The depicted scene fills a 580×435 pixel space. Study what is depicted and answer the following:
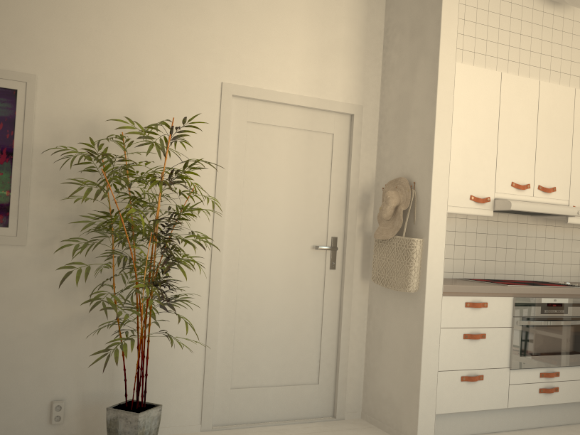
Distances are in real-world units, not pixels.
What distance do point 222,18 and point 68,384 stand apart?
87.2 inches

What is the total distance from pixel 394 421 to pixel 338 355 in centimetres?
54

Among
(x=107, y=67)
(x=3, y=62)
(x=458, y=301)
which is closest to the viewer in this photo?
(x=3, y=62)

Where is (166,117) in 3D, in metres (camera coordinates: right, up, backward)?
(-0.69, 0.56, -3.57)

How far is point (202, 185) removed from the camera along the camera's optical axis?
12.0 feet

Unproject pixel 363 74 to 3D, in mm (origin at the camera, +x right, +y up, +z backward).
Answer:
(478, 929, -4096)

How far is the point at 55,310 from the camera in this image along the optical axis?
332 centimetres

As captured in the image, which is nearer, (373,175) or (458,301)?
(458,301)

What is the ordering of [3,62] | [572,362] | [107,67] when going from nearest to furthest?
[3,62], [107,67], [572,362]

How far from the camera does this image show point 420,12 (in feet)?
12.4

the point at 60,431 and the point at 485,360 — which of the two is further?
the point at 485,360

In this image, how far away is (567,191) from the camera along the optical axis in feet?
14.4

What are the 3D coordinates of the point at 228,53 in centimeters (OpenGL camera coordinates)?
(-36, 96, -372)

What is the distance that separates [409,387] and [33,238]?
7.31 ft

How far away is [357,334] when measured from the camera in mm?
4078

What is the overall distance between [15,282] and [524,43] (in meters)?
3.49

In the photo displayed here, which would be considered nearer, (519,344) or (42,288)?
(42,288)

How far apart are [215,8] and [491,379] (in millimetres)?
2772

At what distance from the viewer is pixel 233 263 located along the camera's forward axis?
376cm

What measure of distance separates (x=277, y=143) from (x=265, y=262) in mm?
736

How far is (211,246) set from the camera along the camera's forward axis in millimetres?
3673

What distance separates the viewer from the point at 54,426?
10.9 ft

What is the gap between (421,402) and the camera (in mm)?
3547
